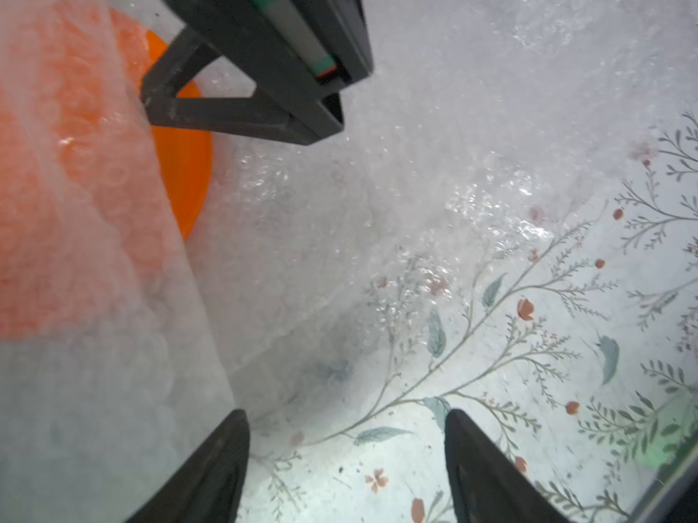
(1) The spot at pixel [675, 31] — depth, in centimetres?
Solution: 21.7 centimetres
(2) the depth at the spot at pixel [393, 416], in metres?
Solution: 0.153 metres
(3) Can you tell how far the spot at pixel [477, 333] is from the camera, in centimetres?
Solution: 16.6 centimetres
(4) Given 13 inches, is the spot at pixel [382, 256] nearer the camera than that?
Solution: yes
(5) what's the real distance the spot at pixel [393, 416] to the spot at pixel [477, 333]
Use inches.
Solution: 2.5 inches
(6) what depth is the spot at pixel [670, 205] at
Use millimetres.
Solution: 195 millimetres
